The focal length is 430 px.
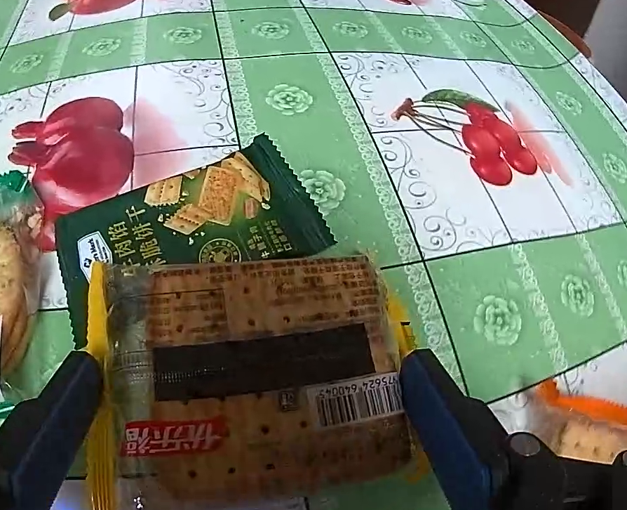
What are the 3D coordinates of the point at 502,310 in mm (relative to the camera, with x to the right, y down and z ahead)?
(72, 21, 153)

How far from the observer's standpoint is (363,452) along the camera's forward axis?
10.3cm

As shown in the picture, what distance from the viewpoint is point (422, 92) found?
217 mm

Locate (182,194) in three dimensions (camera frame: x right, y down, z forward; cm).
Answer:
(-4.6, -2.1, 14.6)

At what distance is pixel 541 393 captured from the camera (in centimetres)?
13.6

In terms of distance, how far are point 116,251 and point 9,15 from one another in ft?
0.803

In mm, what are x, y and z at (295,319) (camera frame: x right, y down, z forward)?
(-5, 17, 115)

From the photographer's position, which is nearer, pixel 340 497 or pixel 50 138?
pixel 340 497

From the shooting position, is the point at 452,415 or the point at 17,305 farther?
the point at 17,305

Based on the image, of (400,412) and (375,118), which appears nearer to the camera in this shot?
(400,412)

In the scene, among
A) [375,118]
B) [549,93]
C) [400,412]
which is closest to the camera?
[400,412]

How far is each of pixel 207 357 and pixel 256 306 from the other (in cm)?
1.9

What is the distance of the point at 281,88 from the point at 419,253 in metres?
0.105

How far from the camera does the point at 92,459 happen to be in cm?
9.5

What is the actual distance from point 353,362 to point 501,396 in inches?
2.52

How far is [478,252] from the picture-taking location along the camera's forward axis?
0.542ft

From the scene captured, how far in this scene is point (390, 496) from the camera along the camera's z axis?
114mm

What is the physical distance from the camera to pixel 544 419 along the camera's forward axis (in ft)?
0.413

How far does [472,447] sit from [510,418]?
6.9cm

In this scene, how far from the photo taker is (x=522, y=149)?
0.680 ft

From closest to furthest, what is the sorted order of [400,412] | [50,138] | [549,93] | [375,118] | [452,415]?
[452,415] → [400,412] → [50,138] → [375,118] → [549,93]

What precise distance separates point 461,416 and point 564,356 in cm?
9.1

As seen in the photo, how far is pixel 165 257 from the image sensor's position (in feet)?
0.437
